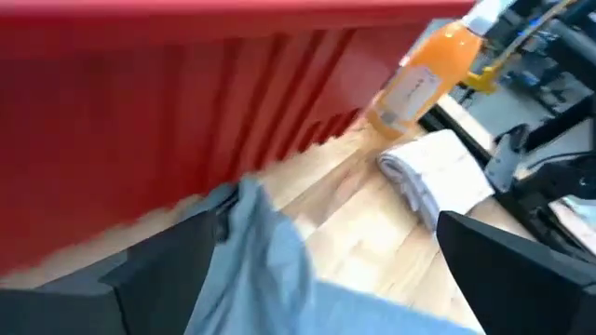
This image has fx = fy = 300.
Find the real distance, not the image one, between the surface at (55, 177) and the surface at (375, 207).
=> about 0.363 m
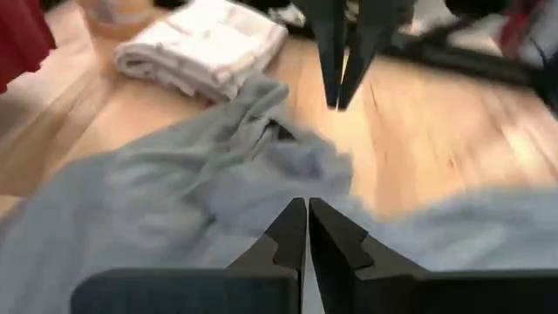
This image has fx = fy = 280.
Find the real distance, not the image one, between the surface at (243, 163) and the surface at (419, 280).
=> about 0.205 m
